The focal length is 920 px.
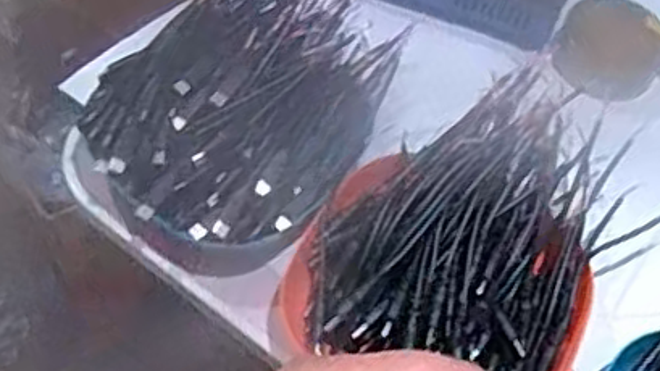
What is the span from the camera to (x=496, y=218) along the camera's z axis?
44.9 cm

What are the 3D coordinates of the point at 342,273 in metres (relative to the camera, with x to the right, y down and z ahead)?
(0.006, 0.042, 0.443)

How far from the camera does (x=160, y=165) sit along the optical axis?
470 millimetres

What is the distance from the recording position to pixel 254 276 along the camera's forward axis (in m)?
0.472

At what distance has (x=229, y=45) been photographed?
504 mm

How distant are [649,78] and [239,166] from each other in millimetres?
261

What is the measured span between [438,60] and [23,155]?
419mm

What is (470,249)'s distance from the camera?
441mm

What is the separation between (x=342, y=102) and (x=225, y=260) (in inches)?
4.26

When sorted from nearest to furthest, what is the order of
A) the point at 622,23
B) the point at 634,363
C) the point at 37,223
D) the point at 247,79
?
the point at 634,363 < the point at 247,79 < the point at 622,23 < the point at 37,223

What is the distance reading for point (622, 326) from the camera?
0.474 metres

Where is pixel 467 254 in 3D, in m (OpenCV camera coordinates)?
(0.065, 0.032, 0.440)

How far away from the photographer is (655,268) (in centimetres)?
49.7

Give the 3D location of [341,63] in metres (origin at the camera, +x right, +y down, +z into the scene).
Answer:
(0.006, -0.069, 0.512)

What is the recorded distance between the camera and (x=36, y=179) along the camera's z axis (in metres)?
0.802

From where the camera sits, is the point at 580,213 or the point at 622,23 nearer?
the point at 580,213

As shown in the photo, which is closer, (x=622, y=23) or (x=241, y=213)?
(x=241, y=213)

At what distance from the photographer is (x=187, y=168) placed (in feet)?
1.549

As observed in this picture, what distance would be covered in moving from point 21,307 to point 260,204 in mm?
434

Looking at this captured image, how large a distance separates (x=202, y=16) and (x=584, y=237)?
239mm

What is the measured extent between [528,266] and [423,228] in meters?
0.055

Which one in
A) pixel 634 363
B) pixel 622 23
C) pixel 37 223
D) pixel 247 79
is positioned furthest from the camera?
pixel 37 223
